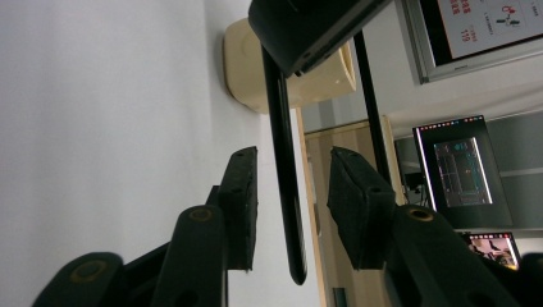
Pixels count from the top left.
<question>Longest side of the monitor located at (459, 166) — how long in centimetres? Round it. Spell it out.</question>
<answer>sixty centimetres</answer>
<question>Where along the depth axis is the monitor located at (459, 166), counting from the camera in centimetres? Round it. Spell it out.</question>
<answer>one hundred fifty-five centimetres</answer>
